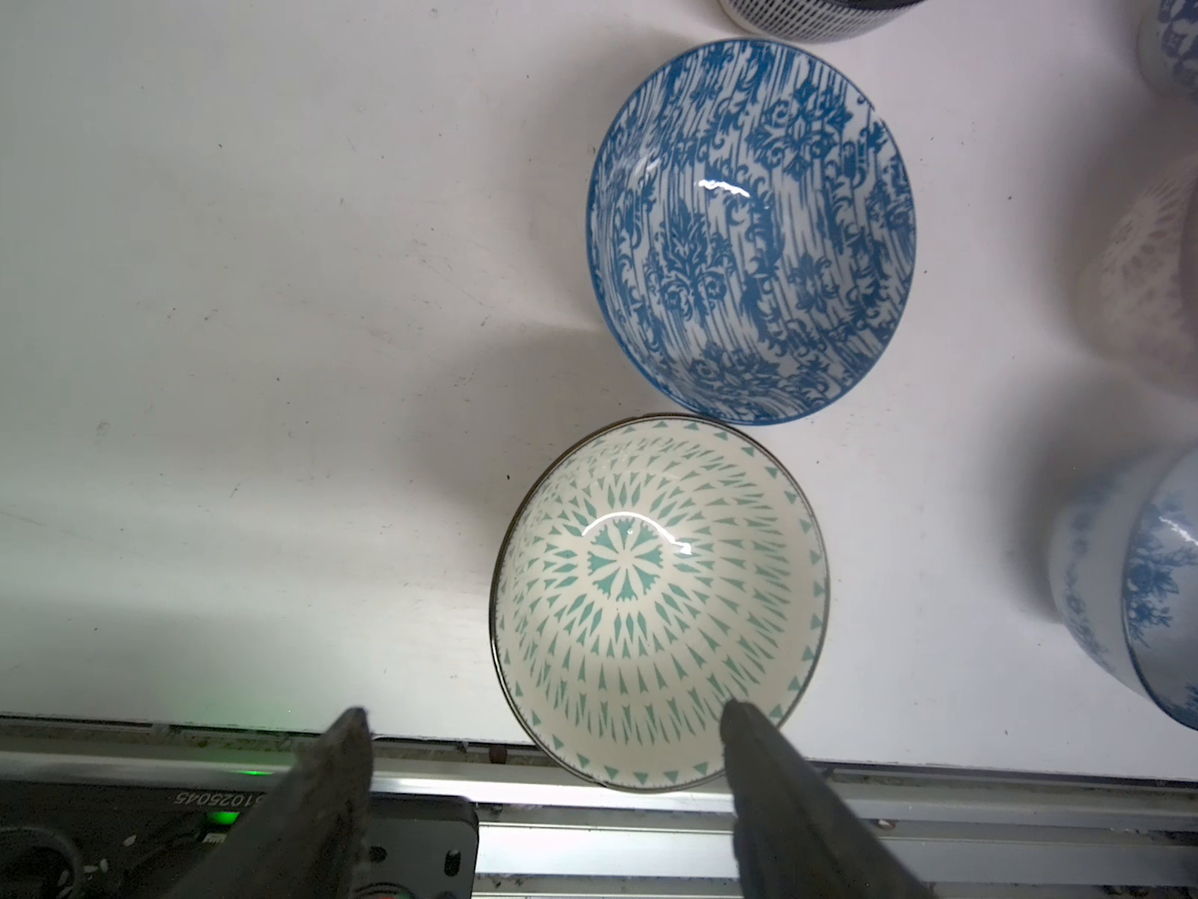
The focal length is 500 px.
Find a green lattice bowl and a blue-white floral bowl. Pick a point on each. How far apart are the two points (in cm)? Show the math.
Green lattice bowl: pixel (660, 575), depth ≈ 22.1 cm
Blue-white floral bowl: pixel (750, 195), depth ≈ 20.7 cm
Offset in the image plane ≈ 15.3 cm
Depth offset = 22.1 − 20.7 = 1.4 cm
Distance = √(offset in the image plane² + depth offset²) = √(15.3² + 1.4²) = 15.4 cm
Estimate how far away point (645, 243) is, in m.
0.205
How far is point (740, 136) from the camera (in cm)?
19.3
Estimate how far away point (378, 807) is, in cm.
20.6
